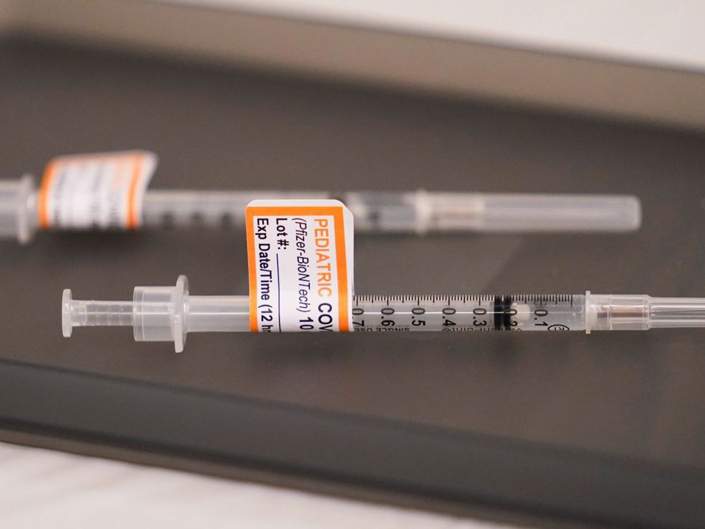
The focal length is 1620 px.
From this photo, how wide is the orange and white label located at <300, 265>?
=> ~1.9 cm.
Find the depth of the orange and white label located at <300, 265>.
=> ~29.8 cm.
